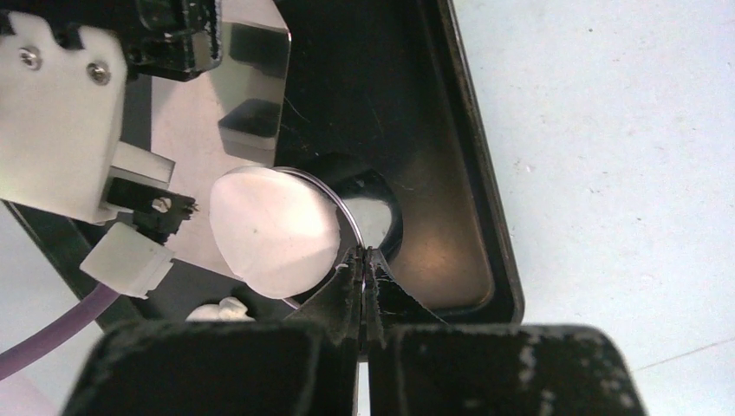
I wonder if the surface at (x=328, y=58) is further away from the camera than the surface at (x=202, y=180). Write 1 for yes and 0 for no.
0
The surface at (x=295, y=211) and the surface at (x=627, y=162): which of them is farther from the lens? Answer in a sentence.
Comparing the surface at (x=627, y=162) and the surface at (x=295, y=211), the more distant object is the surface at (x=627, y=162).
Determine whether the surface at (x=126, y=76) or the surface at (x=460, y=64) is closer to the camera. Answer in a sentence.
Comparing how far the surface at (x=126, y=76) and the surface at (x=460, y=64) are from the camera, the nearer is the surface at (x=126, y=76).
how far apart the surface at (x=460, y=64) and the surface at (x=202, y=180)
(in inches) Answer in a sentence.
Taking depth into account, the surface at (x=460, y=64) and the surface at (x=202, y=180) are 7.2 in apart.
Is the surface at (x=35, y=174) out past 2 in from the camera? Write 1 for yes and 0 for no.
1
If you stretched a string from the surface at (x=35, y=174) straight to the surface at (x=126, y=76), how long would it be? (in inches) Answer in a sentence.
The distance from the surface at (x=35, y=174) to the surface at (x=126, y=76) is 1.7 in.
